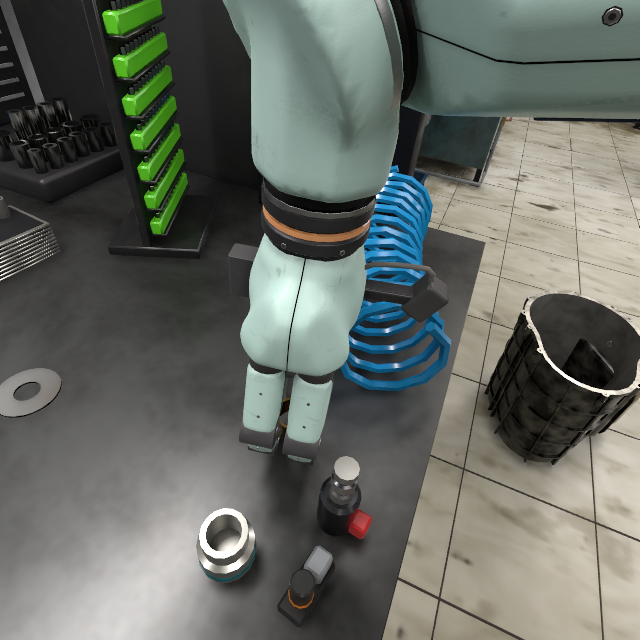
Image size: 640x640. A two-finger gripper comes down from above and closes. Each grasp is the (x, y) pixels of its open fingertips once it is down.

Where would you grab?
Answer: [[285, 566], [331, 603]]

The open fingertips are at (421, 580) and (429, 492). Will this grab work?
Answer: No

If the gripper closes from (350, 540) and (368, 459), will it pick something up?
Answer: Yes

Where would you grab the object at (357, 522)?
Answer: [[313, 526], [379, 470]]

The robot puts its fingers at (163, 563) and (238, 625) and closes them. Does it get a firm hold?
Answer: No

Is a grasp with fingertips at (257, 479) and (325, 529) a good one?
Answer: No

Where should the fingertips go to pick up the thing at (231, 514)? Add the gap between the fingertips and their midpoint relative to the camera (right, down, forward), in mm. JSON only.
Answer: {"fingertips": [[182, 567], [270, 534]], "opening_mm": 62, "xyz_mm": [-65, 163, 293]}

